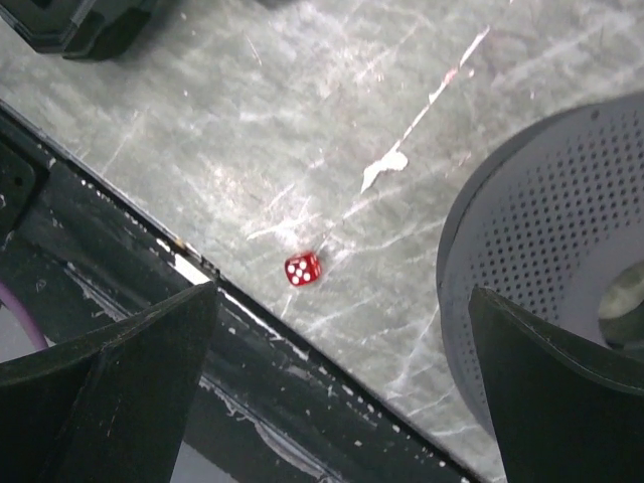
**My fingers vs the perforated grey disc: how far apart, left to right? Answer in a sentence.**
I'd say 12.5 cm right.

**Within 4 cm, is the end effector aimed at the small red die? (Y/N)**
N

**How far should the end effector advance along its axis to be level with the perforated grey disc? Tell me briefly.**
Approximately 5.6 cm.

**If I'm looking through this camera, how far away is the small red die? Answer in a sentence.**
Its depth is about 26.7 cm.

